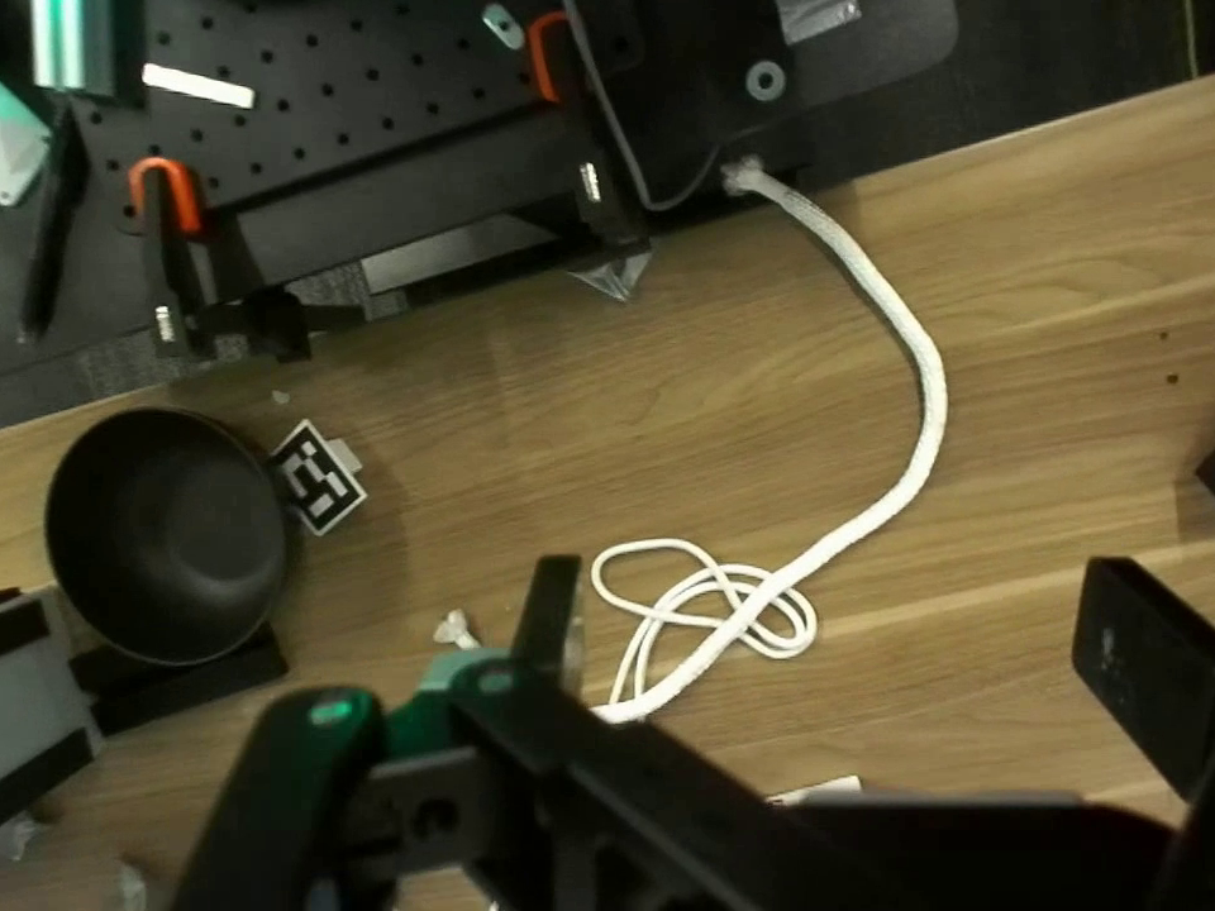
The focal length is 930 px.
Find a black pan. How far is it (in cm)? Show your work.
Location: (167, 539)
Edge pixels: (62, 459), (271, 610)
Span in the image = sqrt((271 - 62)^2 + (610 - 459)^2) = 258 px
Actual span: about 17.0 cm
Distance = focal length * actual span / span in the image = 930 * 17.0 / 258 = 61.3 cm
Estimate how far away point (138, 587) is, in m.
0.647
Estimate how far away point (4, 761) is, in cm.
61.0
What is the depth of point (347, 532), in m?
0.664
